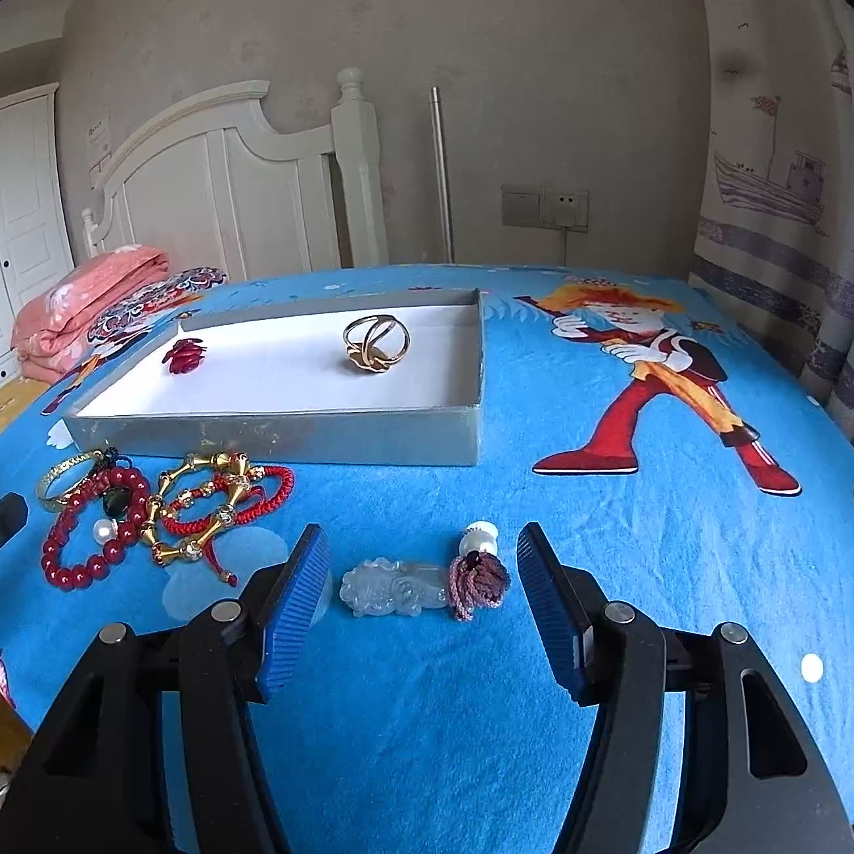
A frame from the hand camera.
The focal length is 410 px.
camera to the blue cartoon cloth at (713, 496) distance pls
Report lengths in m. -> approx. 0.153 metres
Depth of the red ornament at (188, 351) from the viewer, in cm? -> approx. 30.1 centimetres
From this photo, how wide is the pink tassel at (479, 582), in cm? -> approx. 2.1 centimetres
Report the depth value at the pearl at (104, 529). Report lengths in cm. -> approx. 15.4 centimetres
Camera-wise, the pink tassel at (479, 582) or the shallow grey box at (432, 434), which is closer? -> the pink tassel
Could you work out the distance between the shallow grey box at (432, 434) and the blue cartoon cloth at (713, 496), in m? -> approx. 0.137 metres
